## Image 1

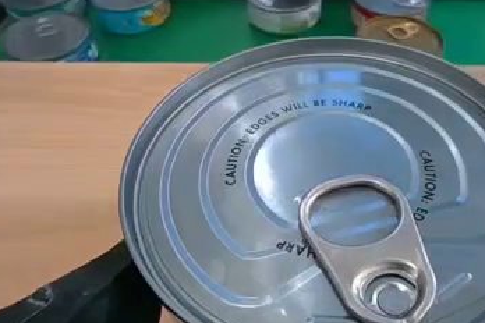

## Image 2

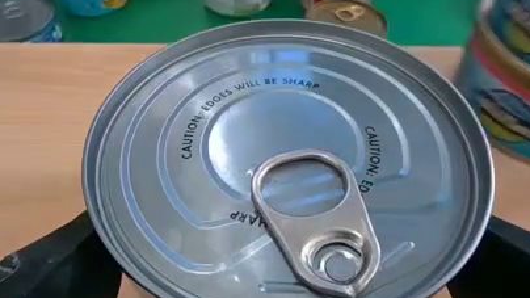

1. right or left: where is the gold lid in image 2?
right
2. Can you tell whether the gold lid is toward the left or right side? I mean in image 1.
right
